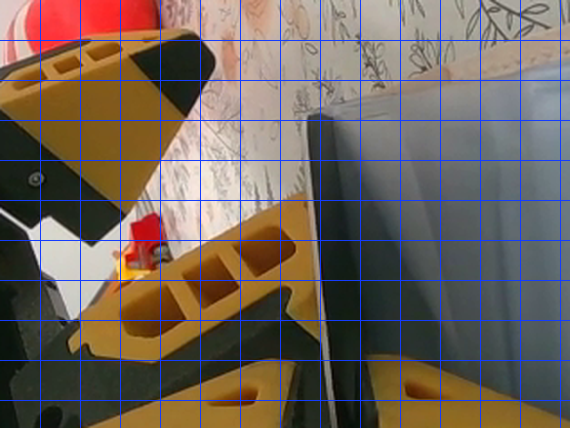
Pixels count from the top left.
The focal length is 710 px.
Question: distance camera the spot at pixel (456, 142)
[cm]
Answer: 10.5 cm

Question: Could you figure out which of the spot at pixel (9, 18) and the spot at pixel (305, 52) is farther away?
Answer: The spot at pixel (9, 18)

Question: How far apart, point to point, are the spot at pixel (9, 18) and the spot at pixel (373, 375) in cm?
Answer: 62.3 cm

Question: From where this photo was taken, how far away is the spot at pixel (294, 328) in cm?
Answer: 12.3 cm

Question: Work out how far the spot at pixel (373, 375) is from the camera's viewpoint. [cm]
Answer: 8.5 cm

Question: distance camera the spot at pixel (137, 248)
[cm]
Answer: 55.4 cm

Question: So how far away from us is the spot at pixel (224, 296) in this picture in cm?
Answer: 12.6 cm

